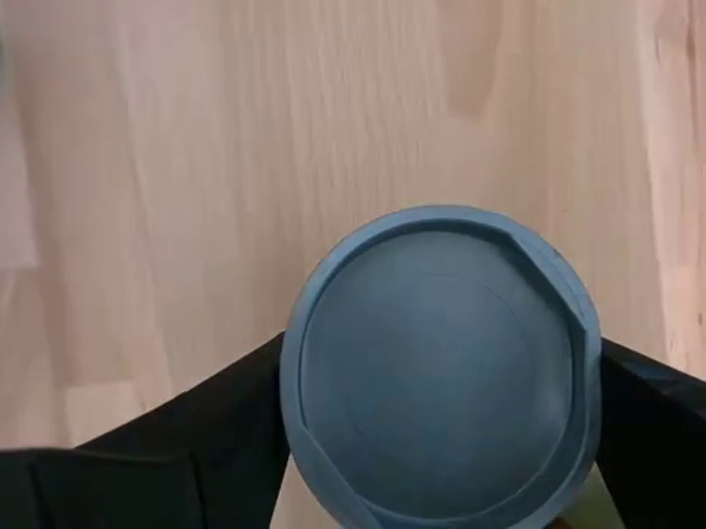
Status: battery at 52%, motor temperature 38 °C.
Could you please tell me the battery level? The battery is at 52%.
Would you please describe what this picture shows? A container with a round blue-grey lid is between the black fingers of a gripper, above a light wooden surface.
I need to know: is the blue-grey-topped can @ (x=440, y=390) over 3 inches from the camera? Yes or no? yes
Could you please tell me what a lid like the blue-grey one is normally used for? Closing a container
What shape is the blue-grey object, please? Round
